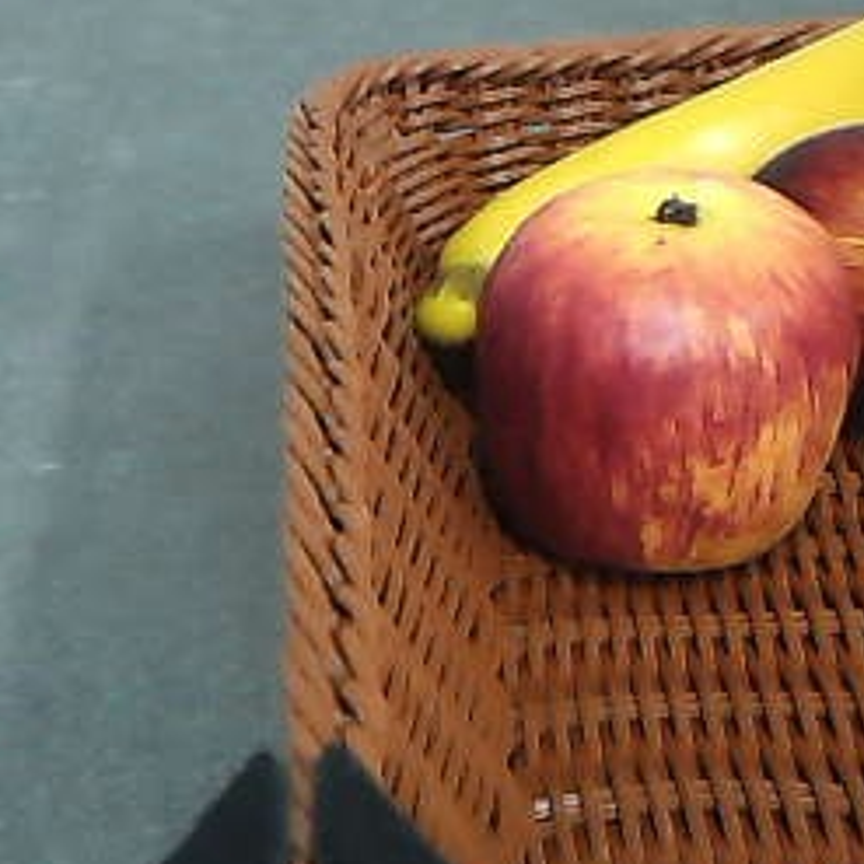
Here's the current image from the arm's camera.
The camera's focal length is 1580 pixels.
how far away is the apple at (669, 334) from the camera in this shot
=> Roughly 272 mm.
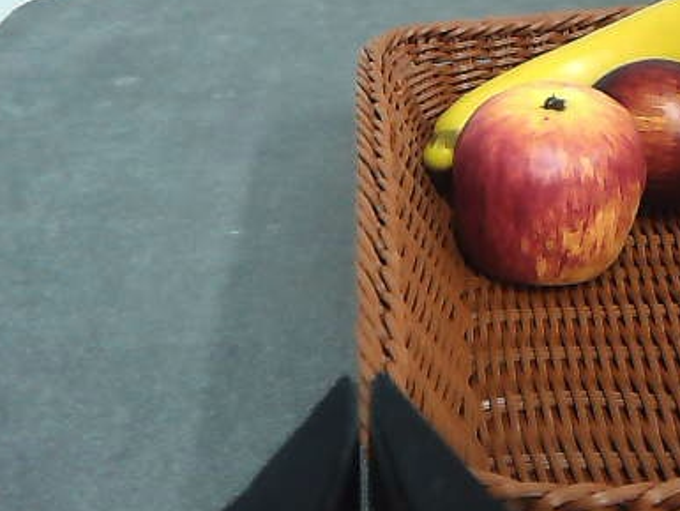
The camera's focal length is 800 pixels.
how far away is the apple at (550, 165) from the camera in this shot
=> Roughly 273 mm.
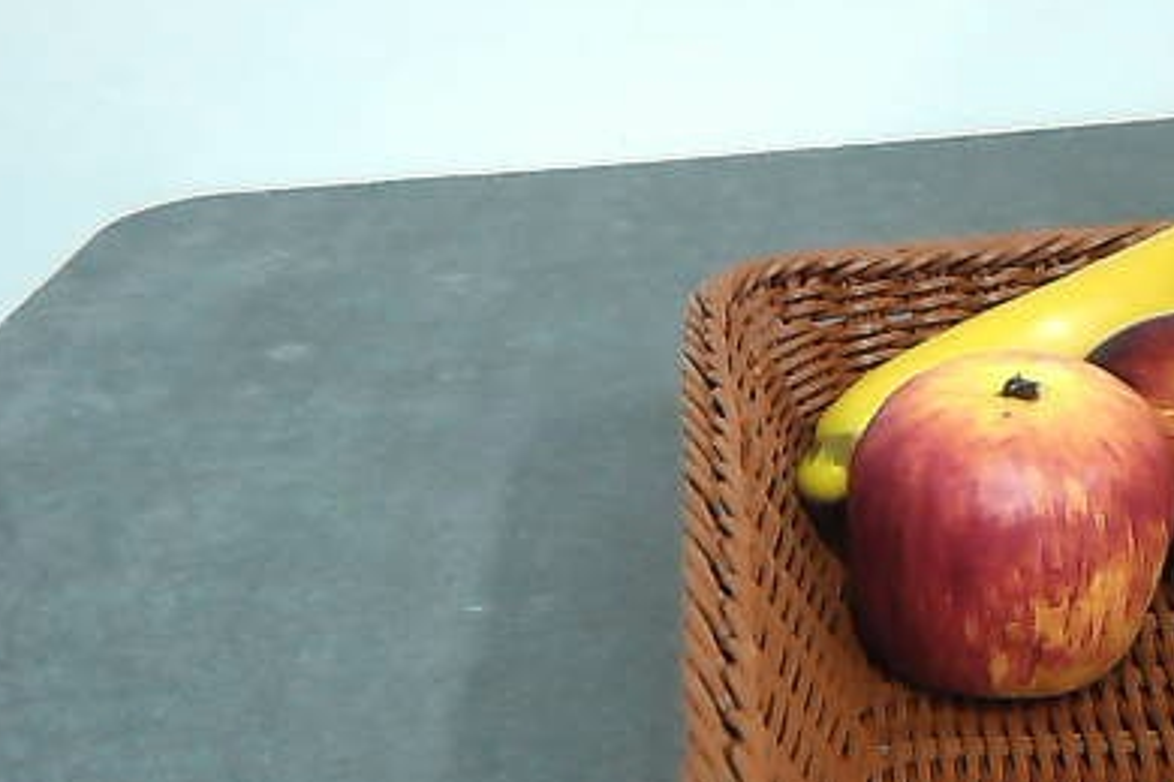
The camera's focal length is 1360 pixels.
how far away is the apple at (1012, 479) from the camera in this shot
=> Roughly 273 mm.
